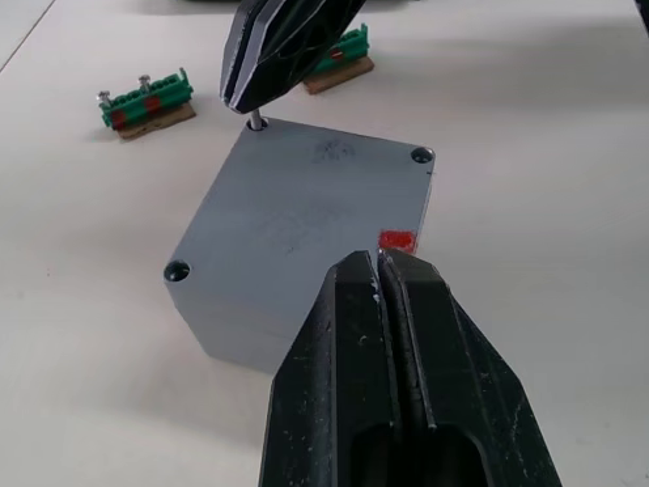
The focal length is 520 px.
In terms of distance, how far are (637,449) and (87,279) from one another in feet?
0.739

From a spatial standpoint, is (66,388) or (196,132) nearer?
(66,388)

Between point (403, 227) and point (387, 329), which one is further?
point (403, 227)

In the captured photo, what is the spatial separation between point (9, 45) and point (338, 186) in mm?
282

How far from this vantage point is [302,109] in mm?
281

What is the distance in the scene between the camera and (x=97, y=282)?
0.737 feet

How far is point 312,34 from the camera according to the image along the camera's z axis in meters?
0.163

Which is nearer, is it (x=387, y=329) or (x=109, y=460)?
(x=387, y=329)

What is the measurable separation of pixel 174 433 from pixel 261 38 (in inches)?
5.52

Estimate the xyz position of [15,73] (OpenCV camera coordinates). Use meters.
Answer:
(-0.191, -0.105, 0.310)

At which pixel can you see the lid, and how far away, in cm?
(309, 207), 16.9 cm

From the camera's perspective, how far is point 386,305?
0.260ft

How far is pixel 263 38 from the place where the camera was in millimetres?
157

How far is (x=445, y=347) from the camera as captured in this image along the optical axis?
0.067 metres

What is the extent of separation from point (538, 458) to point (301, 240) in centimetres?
11.2

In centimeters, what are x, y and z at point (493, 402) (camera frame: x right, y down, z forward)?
(2.0, 1.9, 6.2)

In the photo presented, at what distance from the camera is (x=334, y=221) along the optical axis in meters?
0.166

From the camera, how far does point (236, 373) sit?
199 mm
